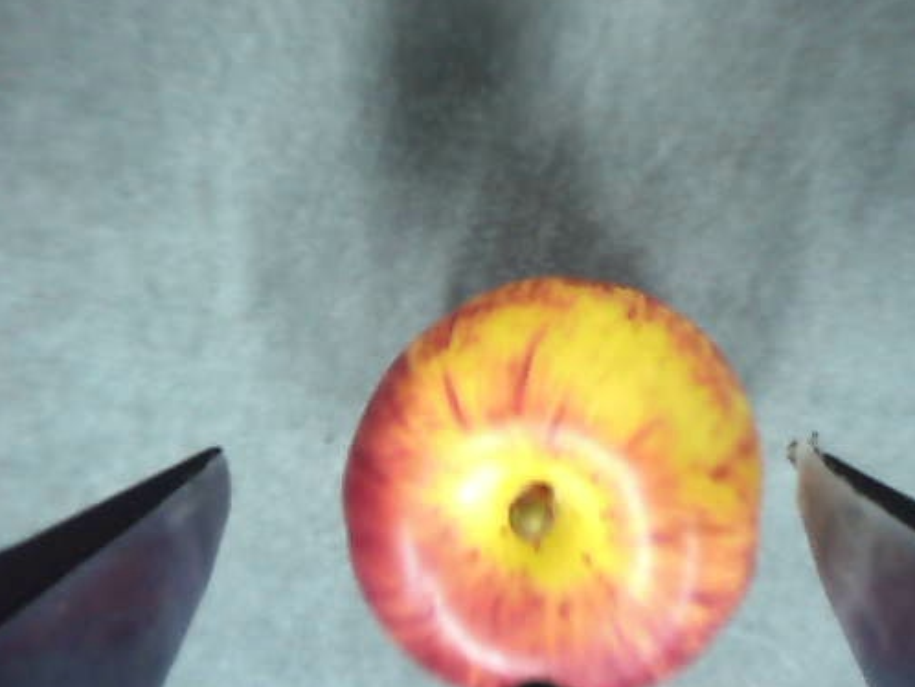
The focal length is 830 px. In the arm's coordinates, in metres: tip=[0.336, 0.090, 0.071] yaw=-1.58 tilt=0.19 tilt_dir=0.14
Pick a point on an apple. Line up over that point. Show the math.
Apple: pixel (552, 491)
Where the gripper would land: (524, 469)
Offset right in the image: about 0.005 m
Offset up in the image: about 0.000 m
Image right, in the arm's axes = (cos(yaw), sin(yaw)) = (cos(-1.58), sin(-1.58)) = (-0.009, -1.000)
Image up, in the arm's axes = (-sin(yaw), cos(yaw)) = (1.000, -0.009)
Move = offset right * image right + offset up * image up = 0.005 * (-0.009, -1.000) + 0.000 * (1.000, -0.009) = (0.000, -0.005) m
Goal = tip + move = (0.336, 0.090) + (0.000, -0.005) = (0.336, 0.085) m
Distance to move = sqrt(0.000^2 + (-0.005)^2) = 0.005 m
Lined up before the move (within 0.02 m)? 0.005 < 0.02, so yes
